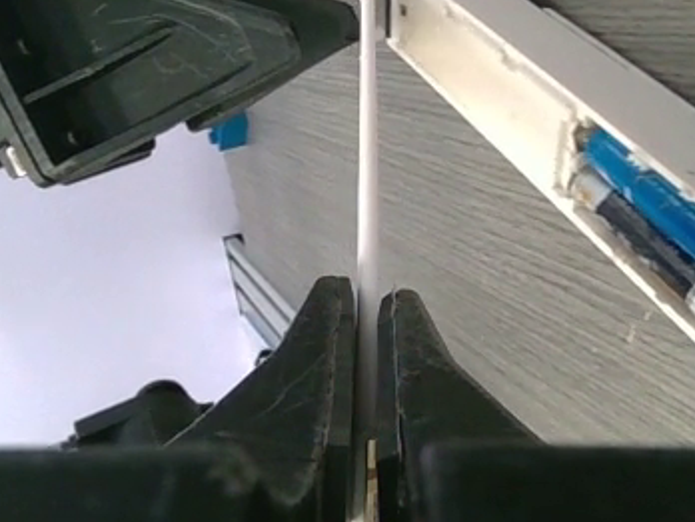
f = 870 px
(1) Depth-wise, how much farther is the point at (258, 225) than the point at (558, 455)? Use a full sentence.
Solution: The depth of the point at (258, 225) minus the depth of the point at (558, 455) comes out to 23.9 inches.
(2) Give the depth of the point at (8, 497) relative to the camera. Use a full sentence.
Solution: The distance between the camera and the point at (8, 497) comes out to 1.4 inches.
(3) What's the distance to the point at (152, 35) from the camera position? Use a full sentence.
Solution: From the viewpoint of this photo, the point at (152, 35) is 9.5 inches away.
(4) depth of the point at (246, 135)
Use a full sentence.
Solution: In camera coordinates, the point at (246, 135) has a depth of 23.2 inches.
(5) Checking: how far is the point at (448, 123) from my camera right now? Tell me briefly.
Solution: The depth of the point at (448, 123) is 11.2 inches.
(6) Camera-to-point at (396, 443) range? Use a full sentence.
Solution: The distance from the camera to the point at (396, 443) is 3.2 inches.
